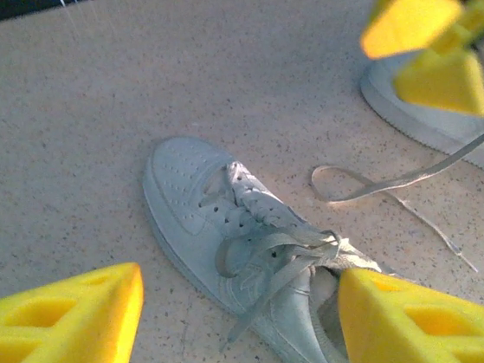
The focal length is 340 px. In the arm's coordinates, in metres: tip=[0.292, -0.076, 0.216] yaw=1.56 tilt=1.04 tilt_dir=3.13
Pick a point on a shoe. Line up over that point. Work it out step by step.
Shoe: pixel (271, 269)
Spot straight below the gripper: (240, 342)
Gap right in the image ~ 0.019 m
Gap up in the image ~ 0.035 m
Image right, in the arm's axes = (cos(yaw), sin(yaw)) = (cos(1.56), sin(1.56)) = (0.011, 1.000)
Image up, in the arm's axes = (-sin(yaw), cos(yaw)) = (-1.000, 0.011)
Move = gap right * image right + gap up * image up = 0.019 * (0.011, 1.000) + 0.035 * (-1.000, 0.011) = (-0.035, 0.019) m
New position = tip + move = (0.292, -0.076) + (-0.035, 0.019) = (0.257, -0.057) m
Distance to move = sqrt((-0.035)**2 + 0.019**2) = 0.040 m
Lined up before moving (within 0.02 m)? 0.040 >= 0.02, so no
